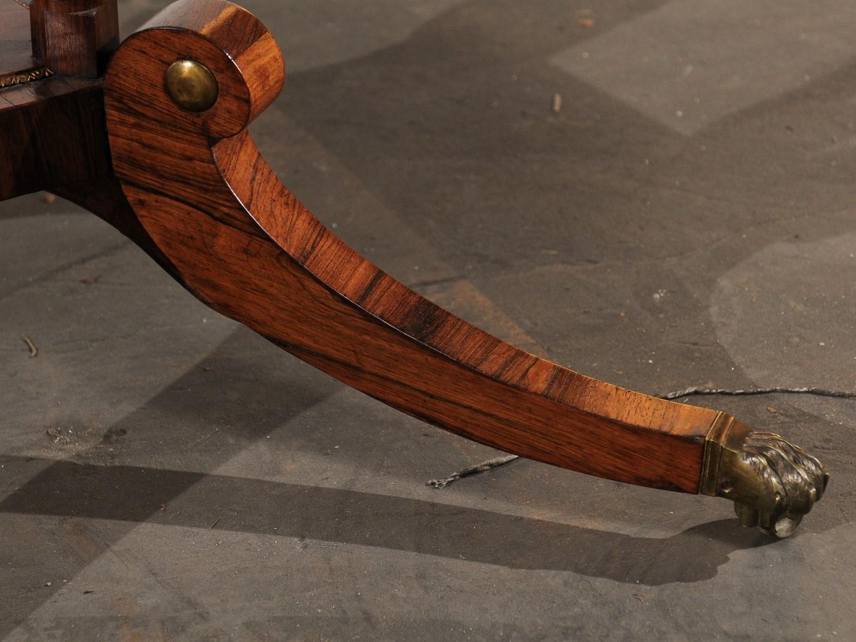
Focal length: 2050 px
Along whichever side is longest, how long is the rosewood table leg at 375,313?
Around 435 millimeters.
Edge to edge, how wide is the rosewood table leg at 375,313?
Around 59 millimeters.
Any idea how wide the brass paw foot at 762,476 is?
Around 48 millimeters.
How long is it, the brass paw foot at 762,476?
Around 67 millimeters.
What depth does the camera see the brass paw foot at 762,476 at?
Around 1099 millimeters.
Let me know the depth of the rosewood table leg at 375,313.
Around 1108 millimeters.
